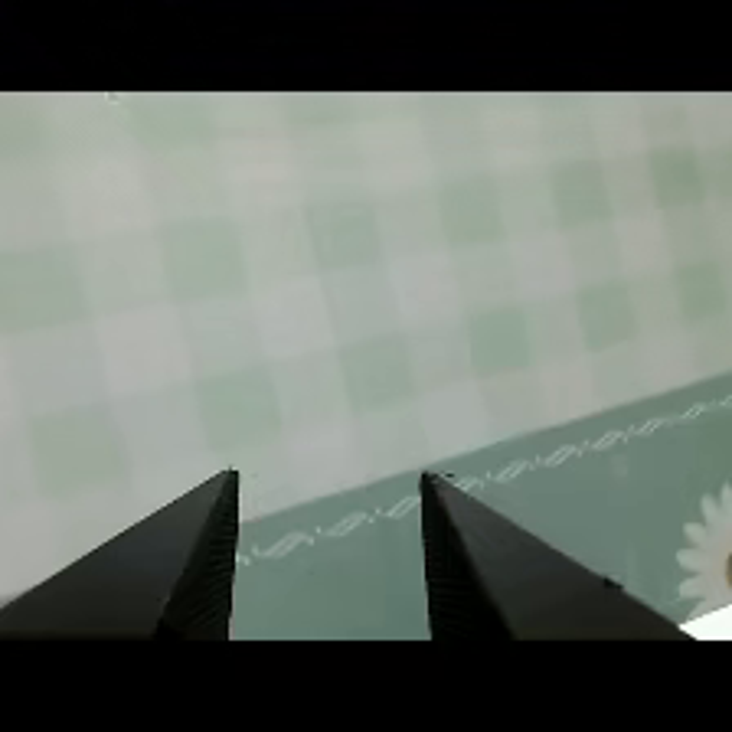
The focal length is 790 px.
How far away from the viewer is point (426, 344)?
0.426 m

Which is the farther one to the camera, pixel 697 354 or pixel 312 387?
pixel 697 354

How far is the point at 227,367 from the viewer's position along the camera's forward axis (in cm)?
38.7

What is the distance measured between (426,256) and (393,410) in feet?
0.281

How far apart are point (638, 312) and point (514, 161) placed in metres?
0.120

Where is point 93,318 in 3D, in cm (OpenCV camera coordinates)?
(-11.5, -2.8, 36.5)

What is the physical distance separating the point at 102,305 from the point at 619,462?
0.307 meters

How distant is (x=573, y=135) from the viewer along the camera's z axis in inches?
18.32

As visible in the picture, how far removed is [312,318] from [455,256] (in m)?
0.092

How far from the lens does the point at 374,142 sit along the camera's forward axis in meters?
0.418

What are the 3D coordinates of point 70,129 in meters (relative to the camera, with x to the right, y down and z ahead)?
(-0.125, -0.115, 0.362)

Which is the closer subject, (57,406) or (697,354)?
(57,406)

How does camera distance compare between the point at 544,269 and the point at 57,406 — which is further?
the point at 544,269

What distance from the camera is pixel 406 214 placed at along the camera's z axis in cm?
42.4

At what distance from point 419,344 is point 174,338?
131 millimetres

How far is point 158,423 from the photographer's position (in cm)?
37.5

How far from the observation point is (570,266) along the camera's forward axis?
460 mm

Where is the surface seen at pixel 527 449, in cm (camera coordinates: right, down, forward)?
(10.6, 4.0, 44.8)

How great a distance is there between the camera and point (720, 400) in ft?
1.631

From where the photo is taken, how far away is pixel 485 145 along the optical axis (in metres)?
0.443

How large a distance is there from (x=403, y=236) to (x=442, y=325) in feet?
0.172
